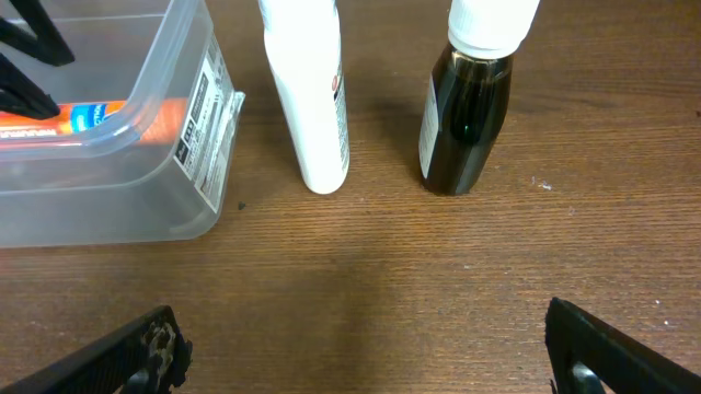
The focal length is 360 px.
[INFO] distance from camera to point <365, 340>: 17.4 centimetres.
[INFO] estimated 3D distance, point <360, 203> to point <365, 340>: 7.7 centimetres.
[INFO] point <548, 48> depth estimate: 27.1 centimetres.
[INFO] distance point <336, 18> to point <548, 48>: 21.1 centimetres.
[INFO] line length point <458, 231> to point <170, 300>: 16.2 centimetres.
